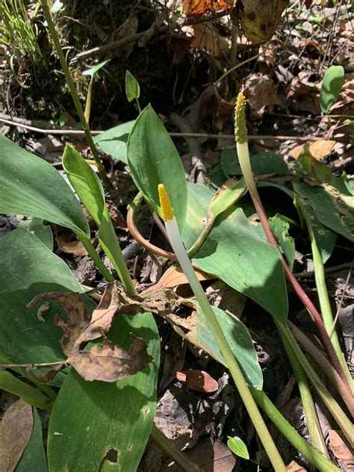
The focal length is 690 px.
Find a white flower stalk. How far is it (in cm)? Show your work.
Pixel: (216, 329)
Endpoints: (158, 186), (279, 470)
Span in pixels = √((279 − 158)² + (470 − 186)²) = 309 px
Real span ≈ 22.1 cm
Distance from the camera = focal length × real span / span in pixels = 690 × 22.1 / 309 = 49.3 cm
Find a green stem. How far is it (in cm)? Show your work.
Pixel: (306, 401)
Endpoints: (281, 331), (328, 458)
Span in pixels = √((328 − 281)² + (458 − 331)²) = 135 px
Real span ≈ 10.3 cm
Distance from the camera = focal length × real span / span in pixels = 690 × 10.3 / 135 = 52.6 cm
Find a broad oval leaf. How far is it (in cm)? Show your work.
Pixel: (239, 256)
Endpoints: (188, 187), (287, 314)
Span in pixels = √((287 − 188)² + (314 − 187)²) = 161 px
Real span ≈ 13.3 cm
Distance from the camera = focal length × real span / span in pixels = 690 × 13.3 / 161 = 57.0 cm
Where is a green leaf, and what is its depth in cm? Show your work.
Pixel: (94, 204)
Endpoints: (67, 144), (124, 281)
Span in pixels = √((124 − 67)² + (281 − 144)²) = 148 px
Real span ≈ 11.4 cm
Distance from the camera = focal length × real span / span in pixels = 690 × 11.4 / 148 = 53.1 cm
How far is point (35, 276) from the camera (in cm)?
53.7
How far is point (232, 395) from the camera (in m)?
0.55
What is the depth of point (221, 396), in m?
0.55
